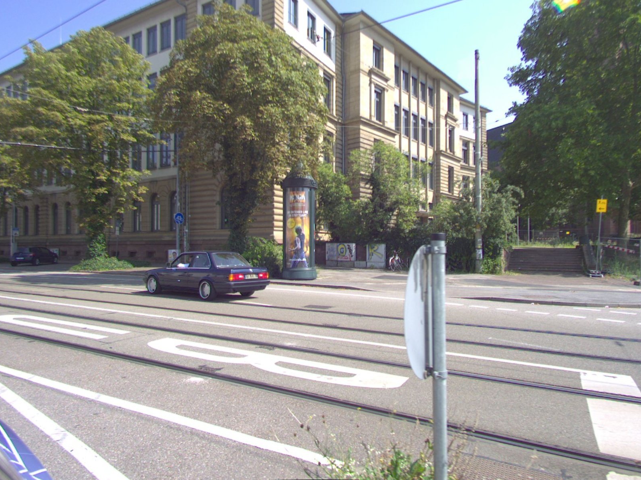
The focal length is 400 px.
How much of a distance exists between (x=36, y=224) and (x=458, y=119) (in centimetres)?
4879

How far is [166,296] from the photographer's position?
1186 cm

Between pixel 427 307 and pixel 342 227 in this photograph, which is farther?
pixel 342 227

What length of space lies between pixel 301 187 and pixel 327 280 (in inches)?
164

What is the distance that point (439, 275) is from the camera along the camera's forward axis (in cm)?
2074

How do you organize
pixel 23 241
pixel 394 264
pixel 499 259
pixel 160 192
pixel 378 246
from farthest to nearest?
pixel 23 241 > pixel 160 192 > pixel 378 246 > pixel 394 264 > pixel 499 259

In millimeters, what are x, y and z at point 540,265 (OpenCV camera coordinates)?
(13002, 1479, 23559)

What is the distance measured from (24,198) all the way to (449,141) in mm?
42833

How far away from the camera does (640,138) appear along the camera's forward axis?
91.9 ft

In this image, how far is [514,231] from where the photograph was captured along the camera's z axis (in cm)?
2121

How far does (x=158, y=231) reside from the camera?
3159cm

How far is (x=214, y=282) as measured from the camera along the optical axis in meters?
10.6

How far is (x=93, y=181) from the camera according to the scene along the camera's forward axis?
24963 mm

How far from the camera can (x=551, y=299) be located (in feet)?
36.5

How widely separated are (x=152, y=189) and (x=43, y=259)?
33.3 ft

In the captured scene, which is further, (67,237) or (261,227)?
(67,237)

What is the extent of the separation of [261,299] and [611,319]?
819cm

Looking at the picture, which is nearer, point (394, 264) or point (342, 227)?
point (394, 264)

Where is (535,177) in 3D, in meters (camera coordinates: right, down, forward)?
(13.84, -3.95, 25.61)

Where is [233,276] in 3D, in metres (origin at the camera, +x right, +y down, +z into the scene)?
(-2.22, 0.90, 10.20)

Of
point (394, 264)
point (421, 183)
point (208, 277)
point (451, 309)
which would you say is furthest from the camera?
point (421, 183)

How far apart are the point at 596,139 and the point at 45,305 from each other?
29.3 metres

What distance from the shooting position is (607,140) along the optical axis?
77.2ft
